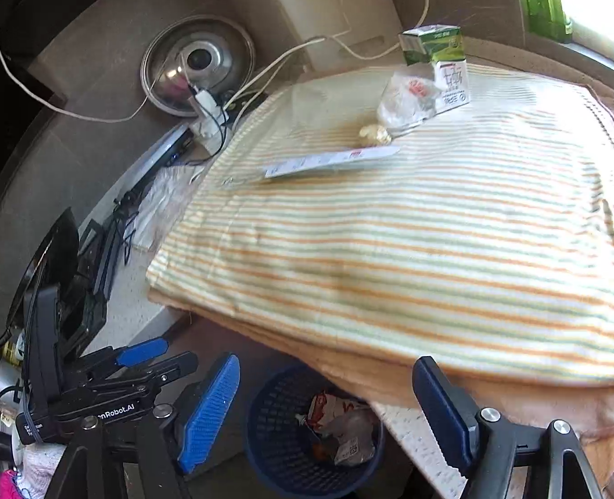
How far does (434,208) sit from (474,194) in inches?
1.44

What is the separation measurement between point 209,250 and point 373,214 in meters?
0.179

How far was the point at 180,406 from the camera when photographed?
0.072 m

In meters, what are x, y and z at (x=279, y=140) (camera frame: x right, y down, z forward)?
(-0.040, -0.153, 0.368)

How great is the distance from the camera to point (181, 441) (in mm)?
59

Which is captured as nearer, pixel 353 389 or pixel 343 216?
pixel 353 389

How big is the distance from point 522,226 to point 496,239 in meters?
0.025

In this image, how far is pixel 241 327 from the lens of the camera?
258mm

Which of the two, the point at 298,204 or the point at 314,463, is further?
the point at 314,463

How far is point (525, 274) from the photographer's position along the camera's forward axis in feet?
0.430

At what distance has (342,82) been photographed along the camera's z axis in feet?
1.388

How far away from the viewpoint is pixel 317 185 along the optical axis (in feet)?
0.908

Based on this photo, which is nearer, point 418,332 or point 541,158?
point 418,332

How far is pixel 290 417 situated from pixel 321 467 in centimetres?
13.2

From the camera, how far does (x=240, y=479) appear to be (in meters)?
0.743

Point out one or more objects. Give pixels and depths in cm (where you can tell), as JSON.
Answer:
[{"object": "striped towel", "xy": [411, 248], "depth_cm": 18.0}, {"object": "crumpled clear bag", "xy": [407, 98]}, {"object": "long flat wrapper", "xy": [330, 162], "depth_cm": 26.1}, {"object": "steel pot lid", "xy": [197, 64], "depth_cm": 54.0}, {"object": "green-and-white carton", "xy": [445, 66], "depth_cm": 23.9}, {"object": "blue perforated basket", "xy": [276, 446], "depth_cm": 43.8}]

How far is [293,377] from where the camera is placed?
18.31 inches

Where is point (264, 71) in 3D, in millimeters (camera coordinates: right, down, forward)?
(-84, -339, 442)
